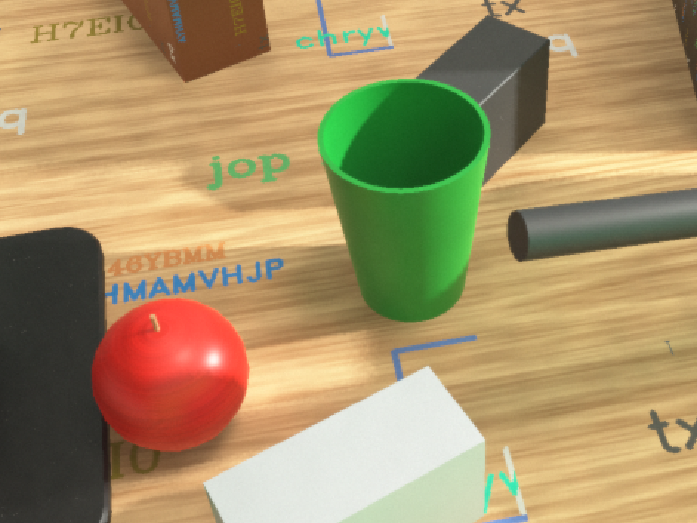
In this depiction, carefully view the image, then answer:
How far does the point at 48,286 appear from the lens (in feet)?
2.05

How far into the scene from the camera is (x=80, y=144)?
721 millimetres

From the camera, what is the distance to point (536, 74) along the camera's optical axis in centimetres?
65.8

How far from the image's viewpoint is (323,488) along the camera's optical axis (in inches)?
18.13

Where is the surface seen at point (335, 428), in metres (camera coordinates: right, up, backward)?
(-0.006, -0.073, -0.480)

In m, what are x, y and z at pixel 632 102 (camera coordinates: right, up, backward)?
(0.188, 0.105, -0.709)

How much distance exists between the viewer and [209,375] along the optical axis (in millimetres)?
516

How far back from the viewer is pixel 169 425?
0.52m

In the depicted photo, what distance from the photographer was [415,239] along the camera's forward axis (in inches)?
21.19

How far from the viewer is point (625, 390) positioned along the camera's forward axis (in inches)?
21.93

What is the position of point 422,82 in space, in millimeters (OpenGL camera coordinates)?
(38, 93, -563)

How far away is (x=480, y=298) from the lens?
1.990 feet
